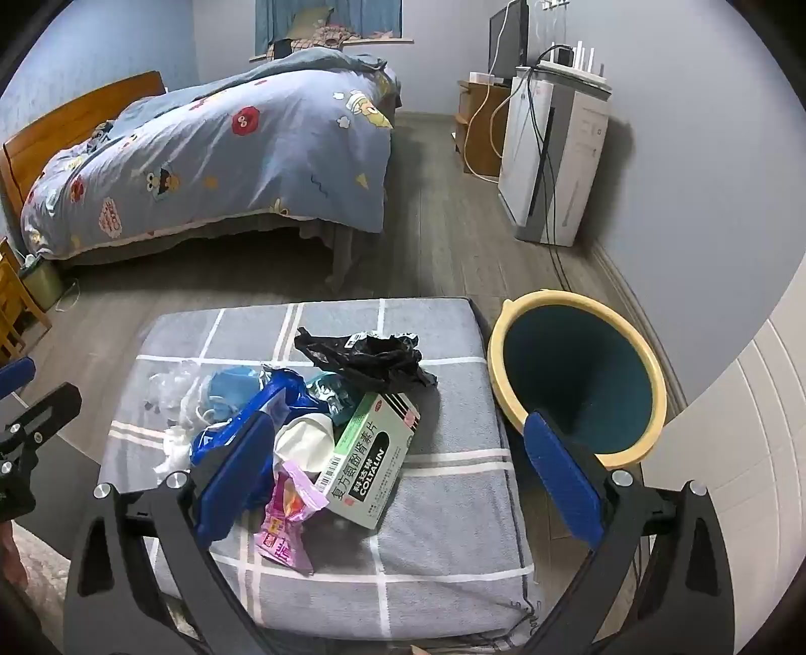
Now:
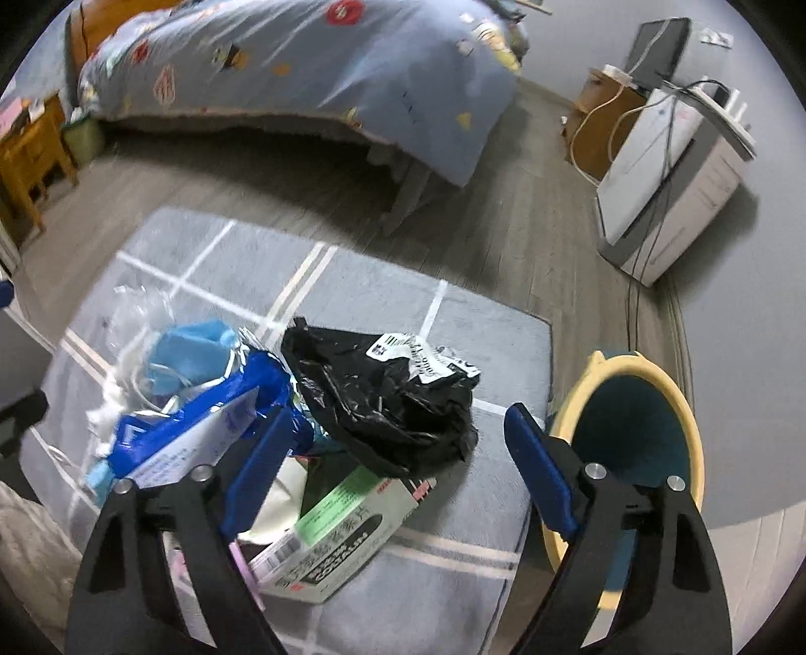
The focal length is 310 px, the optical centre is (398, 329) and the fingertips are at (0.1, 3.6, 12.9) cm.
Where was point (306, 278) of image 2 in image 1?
[290, 328]
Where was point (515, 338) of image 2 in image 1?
[444, 316]
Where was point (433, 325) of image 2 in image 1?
[384, 327]
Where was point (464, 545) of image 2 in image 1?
[461, 453]
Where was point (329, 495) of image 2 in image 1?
[347, 426]
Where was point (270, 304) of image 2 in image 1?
[271, 352]
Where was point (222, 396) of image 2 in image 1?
[264, 398]
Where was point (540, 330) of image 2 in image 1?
[462, 305]
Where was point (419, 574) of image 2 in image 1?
[438, 485]
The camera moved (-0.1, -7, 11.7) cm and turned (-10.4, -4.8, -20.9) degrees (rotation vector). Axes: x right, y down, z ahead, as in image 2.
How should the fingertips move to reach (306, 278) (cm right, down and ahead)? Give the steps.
In image 1: (290, 328)
Lens distortion: small
With the camera's turn undone = (290, 328) rotated by (10.4, 4.8, 20.9) degrees = (333, 239)
Disparity in y = 239 − 278 = -39 px
Pixels from centre = 239 − 329 = -90 px
Depth = (focal length × move down − pixels from centre × move ahead) / disparity = (310 × (-7) − (-90) × 11.7) / (-39) = (-2170 − (-1053)) / (-39) = -1117 / (-39) = 28.6 cm
Right of the camera ≈ -9.0 cm
Down from the camera ≈ -4.9 cm
Offset = (right, down, depth) − fingertips = (-9.0, -4.9, 28.6) − (0.1, 3.6, 12.9) = (-9.1, -8.5, 15.7) cm
Between the fingers? no
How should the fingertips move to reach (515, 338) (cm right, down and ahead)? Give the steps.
In image 1: (444, 316)
Lens distortion: small
With the camera's turn undone = (444, 316) rotated by (10.4, 4.8, 20.9) degrees = (484, 282)
Disparity in y = 282 − 338 = -56 px
Pixels from centre = 282 − 329 = -47 px
Depth = (focal length × move down − pixels from centre × move ahead) / disparity = (310 × (-7) − (-47) × 11.7) / (-56) = (-2170 − (-549.9)) / (-56) = -1620.1 / (-56) = 28.9 cm
Right of the camera ≈ 11.4 cm
Down from the camera ≈ 0.9 cm
Offset = (right, down, depth) − fingertips = (11.4, 0.9, 28.9) − (0.1, 3.6, 12.9) = (11.3, -2.7, 16.0) cm
Between the fingers? no
